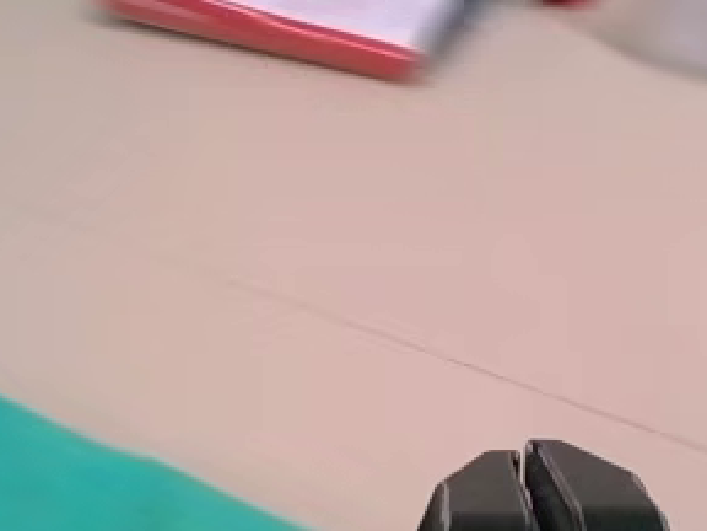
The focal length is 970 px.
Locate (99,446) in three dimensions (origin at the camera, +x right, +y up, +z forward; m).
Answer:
(-0.059, -0.043, 0.226)

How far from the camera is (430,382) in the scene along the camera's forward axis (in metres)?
0.271

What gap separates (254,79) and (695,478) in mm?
277

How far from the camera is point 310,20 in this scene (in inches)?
17.52

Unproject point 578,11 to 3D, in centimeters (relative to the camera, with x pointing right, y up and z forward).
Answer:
(11.7, 13.2, 51.0)

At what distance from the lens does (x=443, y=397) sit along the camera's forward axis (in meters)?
0.266

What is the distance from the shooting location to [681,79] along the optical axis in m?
0.440

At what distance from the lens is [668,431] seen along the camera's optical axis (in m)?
0.253

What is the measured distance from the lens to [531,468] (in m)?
0.084

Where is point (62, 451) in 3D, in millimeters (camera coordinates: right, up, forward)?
(-67, -43, 225)

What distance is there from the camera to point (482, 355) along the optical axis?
27.9 cm

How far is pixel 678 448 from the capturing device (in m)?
0.247

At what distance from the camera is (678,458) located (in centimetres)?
24.4
